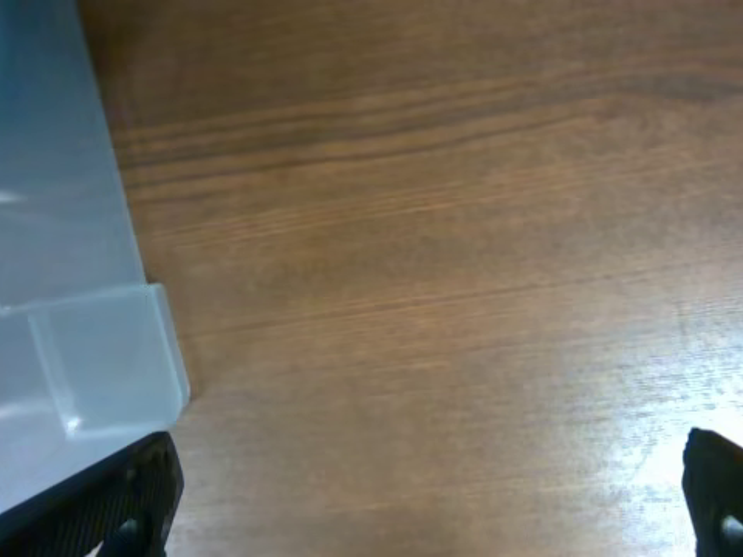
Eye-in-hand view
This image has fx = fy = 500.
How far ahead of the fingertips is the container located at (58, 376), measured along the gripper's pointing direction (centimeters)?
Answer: The container is 14.5cm ahead.
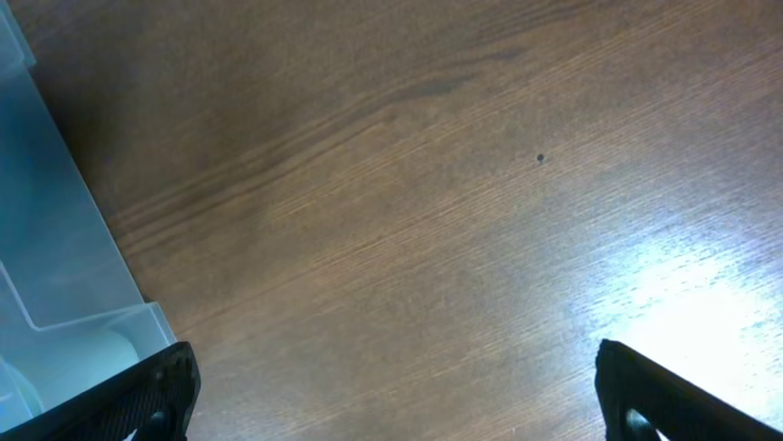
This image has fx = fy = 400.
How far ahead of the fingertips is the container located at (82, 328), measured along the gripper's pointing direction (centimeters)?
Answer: The container is 13.1cm ahead.
